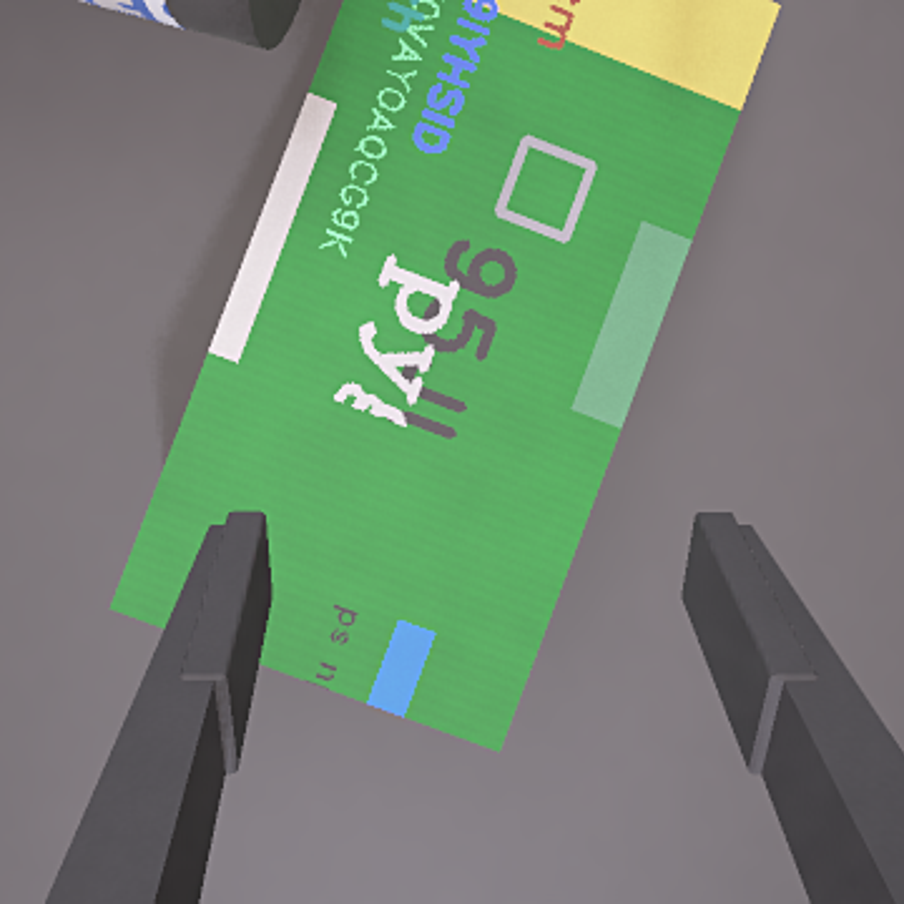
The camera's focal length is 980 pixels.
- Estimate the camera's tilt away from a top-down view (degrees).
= 13
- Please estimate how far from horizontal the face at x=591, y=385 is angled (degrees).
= 15
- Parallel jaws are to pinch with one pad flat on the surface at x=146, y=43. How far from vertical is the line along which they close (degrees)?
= 0
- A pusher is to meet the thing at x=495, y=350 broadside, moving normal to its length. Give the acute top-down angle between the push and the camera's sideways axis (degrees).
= 21
